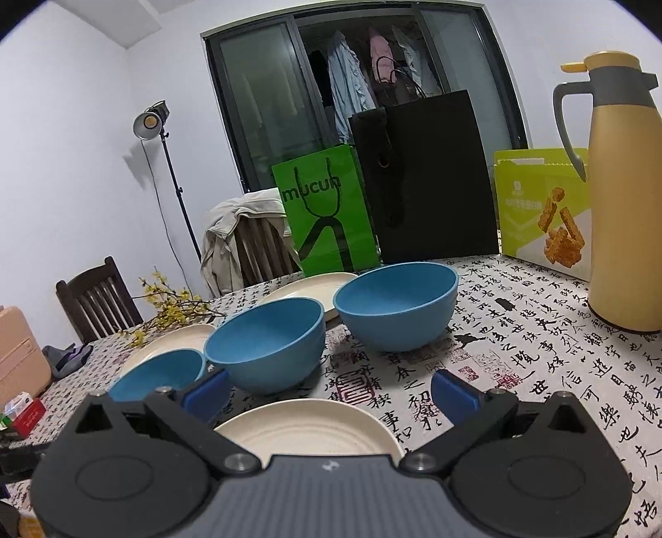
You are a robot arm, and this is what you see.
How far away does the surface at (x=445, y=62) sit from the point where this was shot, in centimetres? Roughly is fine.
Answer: 184 cm
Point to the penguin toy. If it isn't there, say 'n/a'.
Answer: n/a
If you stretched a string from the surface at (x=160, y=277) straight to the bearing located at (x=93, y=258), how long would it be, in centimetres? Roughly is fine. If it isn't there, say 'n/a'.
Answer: n/a
